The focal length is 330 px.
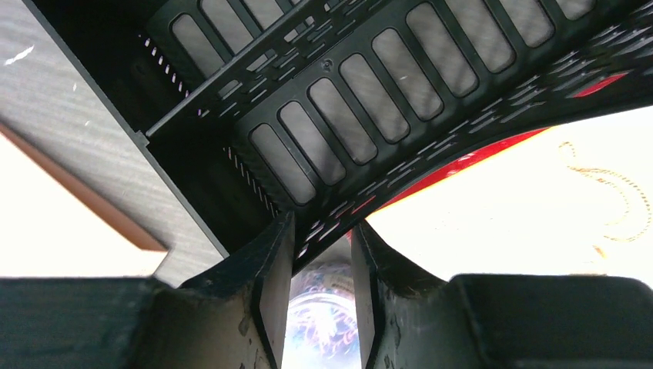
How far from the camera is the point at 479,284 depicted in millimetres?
34

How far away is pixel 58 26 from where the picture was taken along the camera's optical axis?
130mm

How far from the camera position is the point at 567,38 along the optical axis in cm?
18.9

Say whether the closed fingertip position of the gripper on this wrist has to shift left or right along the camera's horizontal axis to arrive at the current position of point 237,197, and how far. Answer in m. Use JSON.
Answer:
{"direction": "left", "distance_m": 0.047}

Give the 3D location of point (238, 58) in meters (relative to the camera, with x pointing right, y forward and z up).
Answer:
(-0.034, 0.127, 0.049)

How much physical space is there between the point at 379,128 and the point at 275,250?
13.2 cm

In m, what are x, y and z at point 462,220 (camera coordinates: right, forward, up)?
(0.077, 0.190, -0.020)

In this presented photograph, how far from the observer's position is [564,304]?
0.106 ft

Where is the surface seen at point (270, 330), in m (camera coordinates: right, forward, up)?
(-0.014, 0.079, -0.035)

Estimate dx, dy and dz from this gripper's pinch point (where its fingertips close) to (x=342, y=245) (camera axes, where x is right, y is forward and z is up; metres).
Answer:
(0.013, 0.078, -0.024)

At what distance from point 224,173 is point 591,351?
17.9cm

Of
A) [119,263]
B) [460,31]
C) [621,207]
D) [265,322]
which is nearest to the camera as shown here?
[265,322]

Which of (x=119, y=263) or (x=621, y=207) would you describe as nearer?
(x=621, y=207)

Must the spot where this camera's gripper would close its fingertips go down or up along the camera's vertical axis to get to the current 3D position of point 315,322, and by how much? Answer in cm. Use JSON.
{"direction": "down", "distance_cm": 6.5}

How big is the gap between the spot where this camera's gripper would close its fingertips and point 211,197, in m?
0.053

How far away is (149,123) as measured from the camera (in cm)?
14.7

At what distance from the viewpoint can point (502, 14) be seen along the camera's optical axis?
18.9cm

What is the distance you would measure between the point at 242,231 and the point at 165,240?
0.109 meters

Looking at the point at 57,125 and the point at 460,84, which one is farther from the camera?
the point at 57,125

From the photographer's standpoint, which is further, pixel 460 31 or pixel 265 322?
pixel 460 31

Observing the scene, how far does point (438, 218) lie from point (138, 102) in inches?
6.55

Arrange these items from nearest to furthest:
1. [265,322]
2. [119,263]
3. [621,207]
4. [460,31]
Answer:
[265,322]
[621,207]
[460,31]
[119,263]

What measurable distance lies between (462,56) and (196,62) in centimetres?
16.4

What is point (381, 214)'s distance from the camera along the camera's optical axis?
0.203 metres

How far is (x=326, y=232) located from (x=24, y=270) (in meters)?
0.243

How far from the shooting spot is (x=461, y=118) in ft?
0.658

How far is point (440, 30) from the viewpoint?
19.5 cm
